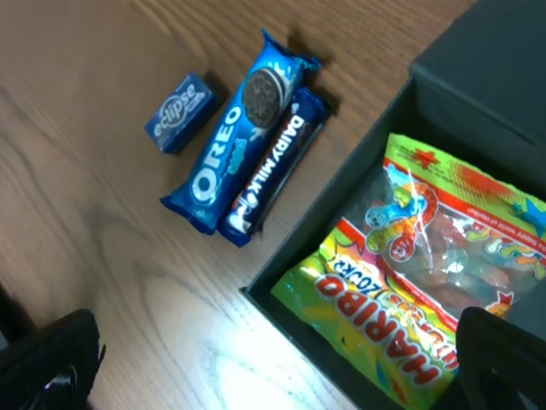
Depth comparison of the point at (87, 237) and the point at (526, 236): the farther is the point at (87, 237).
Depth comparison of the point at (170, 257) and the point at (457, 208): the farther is the point at (170, 257).
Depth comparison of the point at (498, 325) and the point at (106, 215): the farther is the point at (106, 215).
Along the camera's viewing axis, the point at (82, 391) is 91 mm out.
